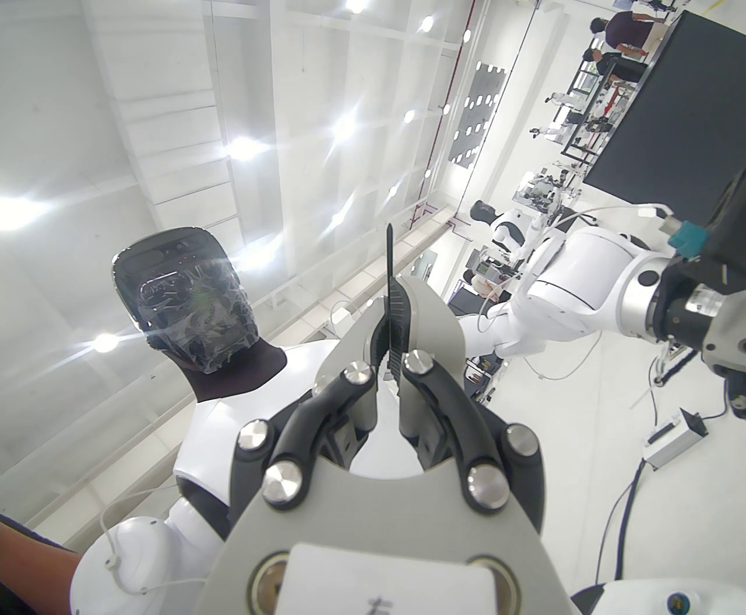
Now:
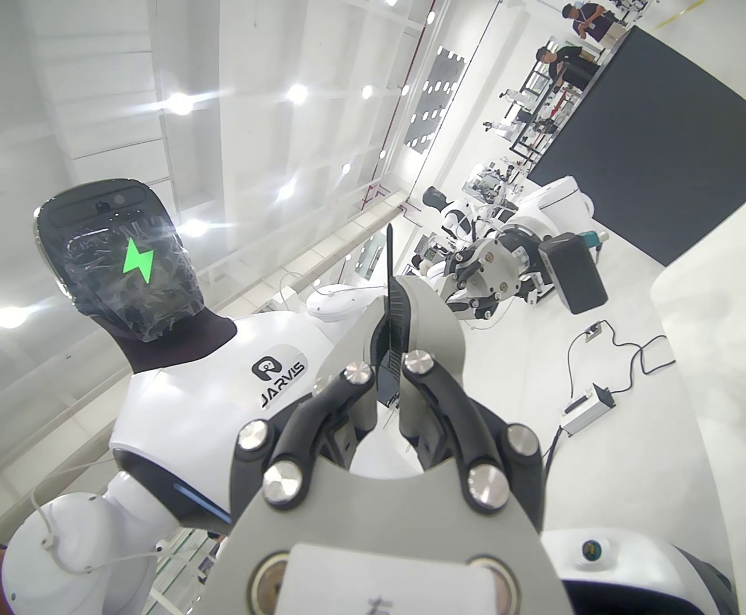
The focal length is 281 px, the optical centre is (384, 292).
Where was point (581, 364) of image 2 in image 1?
[666, 387]
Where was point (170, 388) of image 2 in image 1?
[226, 418]
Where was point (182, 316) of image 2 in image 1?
[239, 348]
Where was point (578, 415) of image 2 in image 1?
[664, 446]
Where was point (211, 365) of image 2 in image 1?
[263, 396]
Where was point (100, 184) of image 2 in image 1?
[168, 234]
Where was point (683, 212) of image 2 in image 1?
out of view
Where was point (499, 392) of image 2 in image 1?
[571, 419]
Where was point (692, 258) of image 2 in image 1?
out of view
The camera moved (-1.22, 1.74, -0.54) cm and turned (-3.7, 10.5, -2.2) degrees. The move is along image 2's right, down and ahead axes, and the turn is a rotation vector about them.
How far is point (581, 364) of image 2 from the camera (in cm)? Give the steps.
In image 1: (666, 387)
Lens distortion: too large to triangulate
Estimated depth ~ 163.9 cm
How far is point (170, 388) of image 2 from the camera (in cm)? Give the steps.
In image 1: (226, 418)
Lens distortion: too large to triangulate
Estimated depth ~ 33.3 cm
